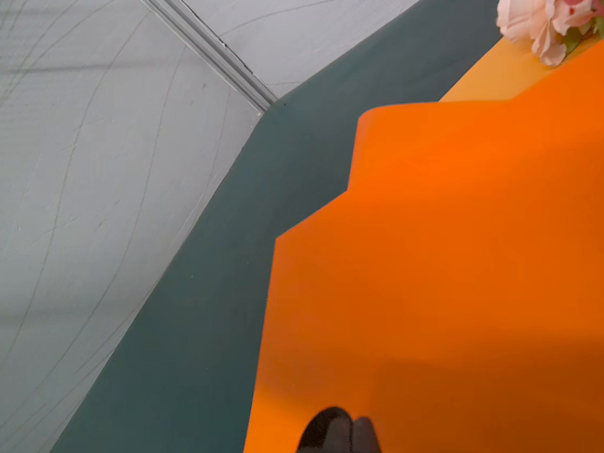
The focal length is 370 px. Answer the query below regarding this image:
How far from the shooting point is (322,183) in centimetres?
32.9

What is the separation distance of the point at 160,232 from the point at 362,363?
52.6cm

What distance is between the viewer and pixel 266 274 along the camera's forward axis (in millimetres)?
310

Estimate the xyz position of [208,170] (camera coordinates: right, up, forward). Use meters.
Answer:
(-0.157, 0.091, 0.658)

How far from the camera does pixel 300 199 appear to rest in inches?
13.66

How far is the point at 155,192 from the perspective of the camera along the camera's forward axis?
0.61m

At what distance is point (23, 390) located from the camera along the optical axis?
0.51 meters

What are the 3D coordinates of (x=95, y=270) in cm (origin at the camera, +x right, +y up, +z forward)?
(-29.3, -6.1, 56.0)

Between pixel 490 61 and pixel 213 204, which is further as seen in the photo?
pixel 213 204

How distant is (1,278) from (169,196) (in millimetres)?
230

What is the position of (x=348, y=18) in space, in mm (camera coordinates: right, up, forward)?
(65, 261, 490)

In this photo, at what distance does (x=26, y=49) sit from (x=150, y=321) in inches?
15.34

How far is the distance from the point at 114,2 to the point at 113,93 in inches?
5.37

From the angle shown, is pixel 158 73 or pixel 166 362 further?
pixel 158 73

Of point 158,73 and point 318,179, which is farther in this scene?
point 158,73

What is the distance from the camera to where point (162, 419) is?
0.30m

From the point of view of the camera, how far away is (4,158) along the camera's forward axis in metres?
0.52

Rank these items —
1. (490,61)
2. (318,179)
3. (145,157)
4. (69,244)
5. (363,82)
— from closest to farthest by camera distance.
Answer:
(490,61) < (318,179) < (363,82) < (69,244) < (145,157)

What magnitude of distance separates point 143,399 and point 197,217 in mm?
327

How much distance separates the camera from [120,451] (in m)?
0.33

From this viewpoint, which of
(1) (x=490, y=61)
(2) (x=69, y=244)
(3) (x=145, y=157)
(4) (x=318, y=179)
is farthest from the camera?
(3) (x=145, y=157)

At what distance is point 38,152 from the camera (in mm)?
542

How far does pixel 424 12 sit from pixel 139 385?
1.549 feet
